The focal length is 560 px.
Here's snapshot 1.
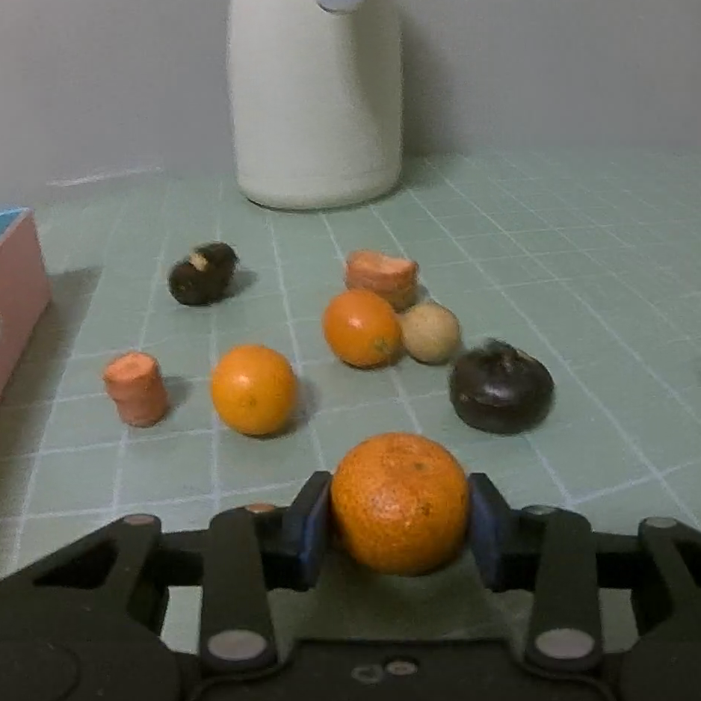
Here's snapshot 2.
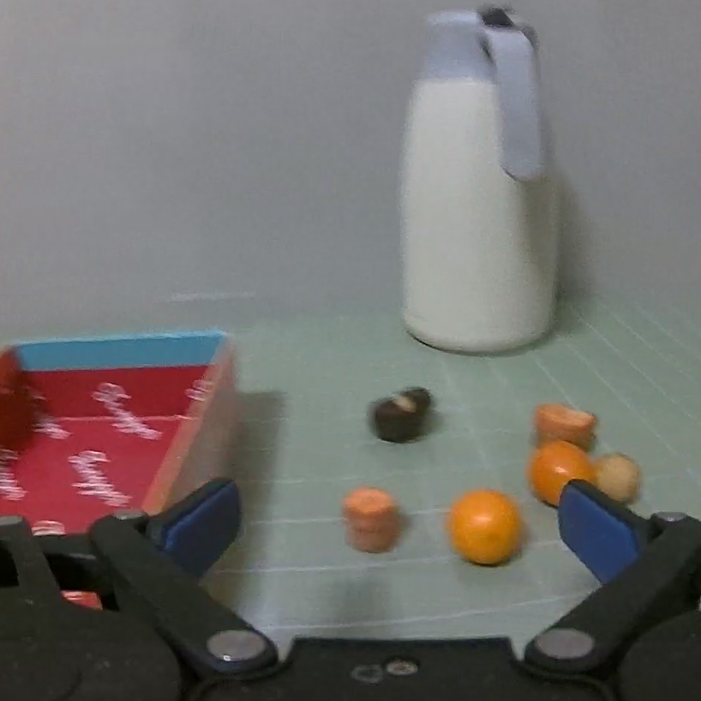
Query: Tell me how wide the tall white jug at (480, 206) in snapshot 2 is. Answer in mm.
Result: It's about 123 mm across.
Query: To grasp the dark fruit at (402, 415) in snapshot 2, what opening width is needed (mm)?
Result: Just about 37 mm.
